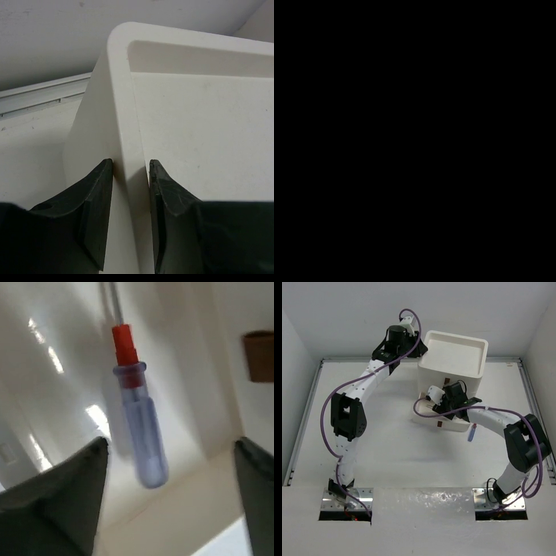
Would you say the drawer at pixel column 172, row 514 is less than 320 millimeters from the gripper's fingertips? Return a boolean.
True
